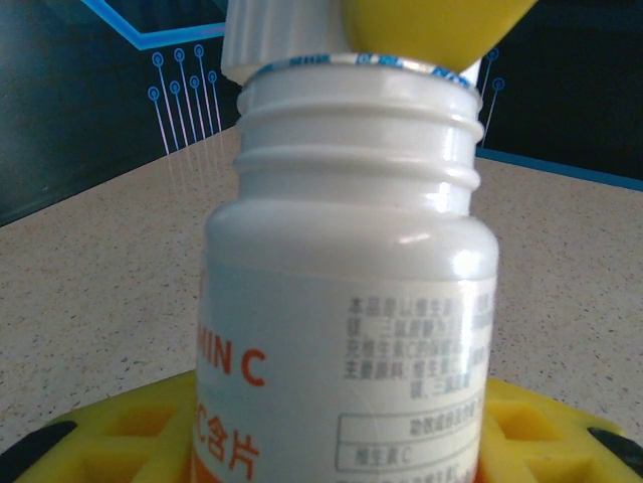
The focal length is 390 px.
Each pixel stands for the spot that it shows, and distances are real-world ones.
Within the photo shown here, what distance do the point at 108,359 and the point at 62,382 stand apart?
0.029 m

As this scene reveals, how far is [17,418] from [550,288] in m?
0.403

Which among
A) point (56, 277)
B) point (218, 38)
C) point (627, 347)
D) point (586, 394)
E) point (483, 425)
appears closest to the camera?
point (483, 425)

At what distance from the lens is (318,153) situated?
45 millimetres

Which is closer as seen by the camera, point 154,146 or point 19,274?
point 19,274

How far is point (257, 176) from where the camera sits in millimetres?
49

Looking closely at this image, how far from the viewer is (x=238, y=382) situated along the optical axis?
46 mm

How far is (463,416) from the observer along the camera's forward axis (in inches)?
1.92

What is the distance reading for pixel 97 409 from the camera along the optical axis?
2.60 inches

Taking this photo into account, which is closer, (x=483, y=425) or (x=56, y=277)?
(x=483, y=425)

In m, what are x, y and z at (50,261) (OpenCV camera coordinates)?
(-0.252, 0.019, 0.361)

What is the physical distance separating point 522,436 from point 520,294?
0.299 metres

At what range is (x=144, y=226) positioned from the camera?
411mm

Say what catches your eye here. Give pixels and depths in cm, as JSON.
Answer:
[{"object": "white cap", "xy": [281, 34], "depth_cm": 5.2}, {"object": "bottle", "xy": [348, 303], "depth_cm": 4.2}]

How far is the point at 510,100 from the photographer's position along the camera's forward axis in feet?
1.862

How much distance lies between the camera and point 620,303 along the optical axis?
32.3 centimetres

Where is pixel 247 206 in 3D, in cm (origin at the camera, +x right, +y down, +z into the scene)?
(-0.9, -0.4, 4.8)

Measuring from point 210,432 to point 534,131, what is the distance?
2.111ft
